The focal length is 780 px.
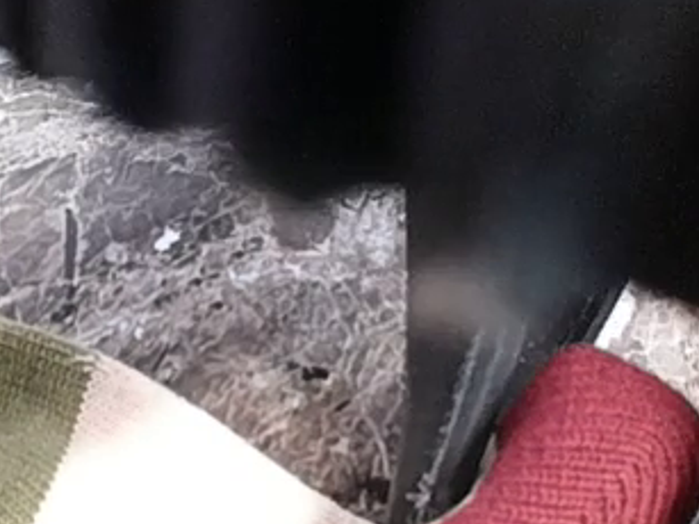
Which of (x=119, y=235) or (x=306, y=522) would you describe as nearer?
(x=306, y=522)

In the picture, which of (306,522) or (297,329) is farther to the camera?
(297,329)

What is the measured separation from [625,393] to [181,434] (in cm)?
7.0

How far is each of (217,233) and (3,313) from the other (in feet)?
0.153

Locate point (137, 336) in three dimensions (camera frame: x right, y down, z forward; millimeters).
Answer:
(-38, 13, 137)

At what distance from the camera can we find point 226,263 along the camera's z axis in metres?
0.154

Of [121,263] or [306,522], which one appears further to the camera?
[121,263]

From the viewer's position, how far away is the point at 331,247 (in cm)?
16.5

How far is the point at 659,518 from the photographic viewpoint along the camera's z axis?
0.080 meters

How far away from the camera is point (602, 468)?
80 millimetres

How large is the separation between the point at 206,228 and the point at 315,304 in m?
0.027

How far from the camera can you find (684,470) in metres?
0.080

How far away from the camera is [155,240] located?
0.151 metres

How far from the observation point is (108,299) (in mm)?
139

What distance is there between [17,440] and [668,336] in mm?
153

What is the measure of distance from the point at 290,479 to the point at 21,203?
0.076 metres

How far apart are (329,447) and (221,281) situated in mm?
39

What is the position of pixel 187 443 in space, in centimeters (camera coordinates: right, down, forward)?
(-2.5, 2.8, 11.9)

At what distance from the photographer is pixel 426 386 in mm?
101

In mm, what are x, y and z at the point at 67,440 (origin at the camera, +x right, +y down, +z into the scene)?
(-44, 28, 114)

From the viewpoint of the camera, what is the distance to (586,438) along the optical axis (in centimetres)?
8.2
